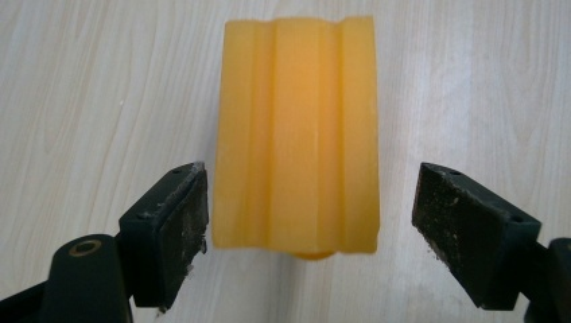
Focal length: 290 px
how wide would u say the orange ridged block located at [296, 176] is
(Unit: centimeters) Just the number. 6.8
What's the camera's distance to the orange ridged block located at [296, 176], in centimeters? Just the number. 12.4
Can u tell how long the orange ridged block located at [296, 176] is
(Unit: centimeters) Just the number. 10.4
